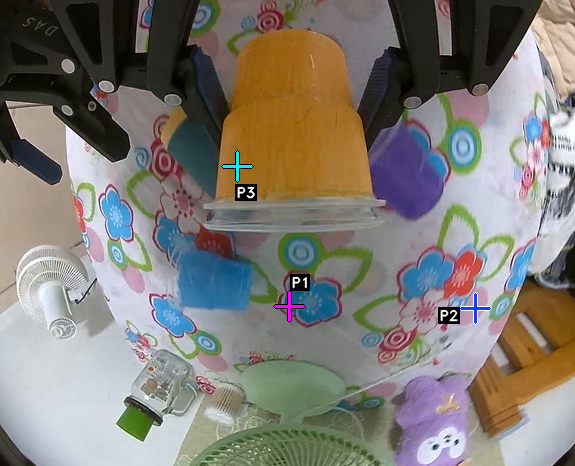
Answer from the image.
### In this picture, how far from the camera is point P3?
approximately 79 mm

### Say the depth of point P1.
approximately 288 mm

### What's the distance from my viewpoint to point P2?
approximately 252 mm

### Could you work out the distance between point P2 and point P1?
approximately 260 mm

